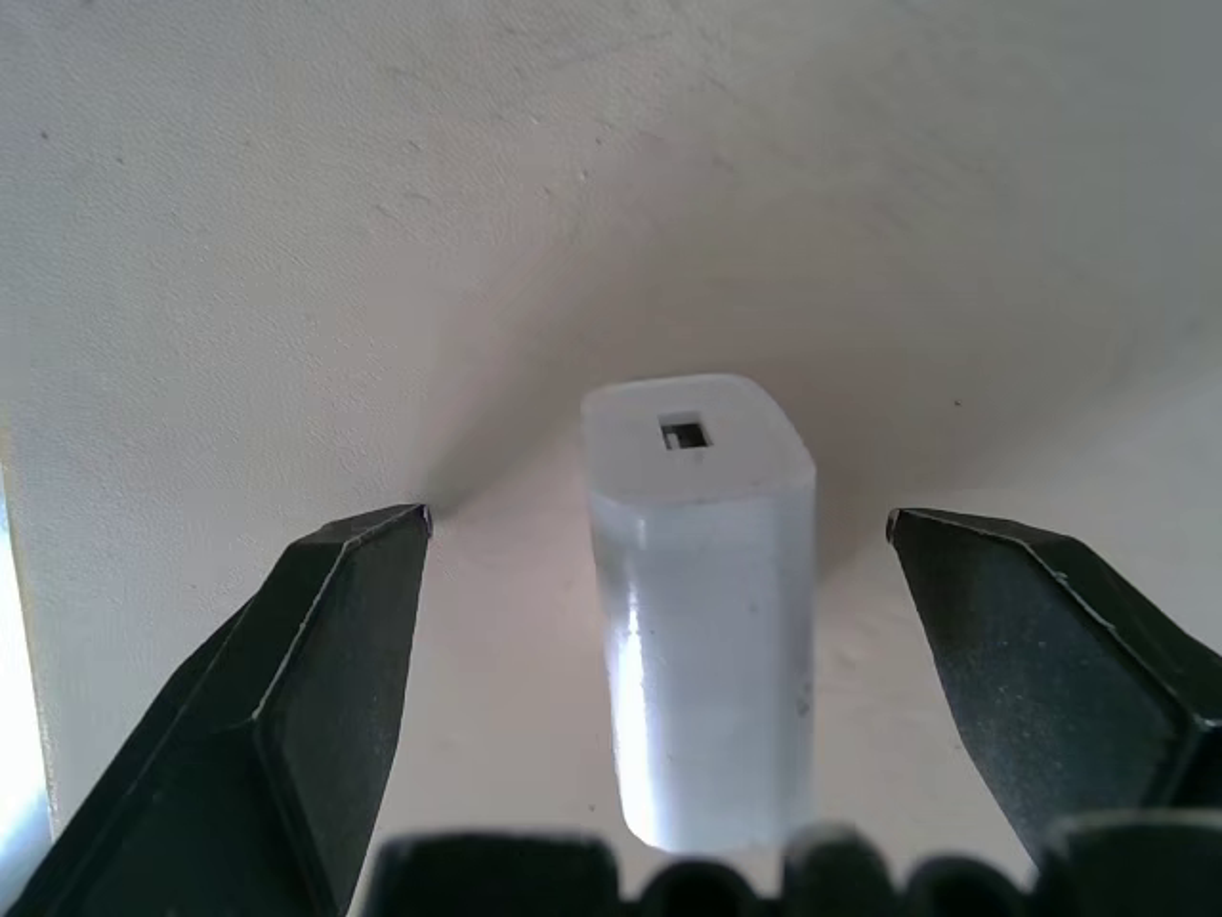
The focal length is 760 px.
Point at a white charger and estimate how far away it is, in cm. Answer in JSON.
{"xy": [701, 610], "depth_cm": 7.9}
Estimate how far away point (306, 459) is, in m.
0.105
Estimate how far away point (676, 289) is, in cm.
9.7
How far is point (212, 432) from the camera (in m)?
0.103
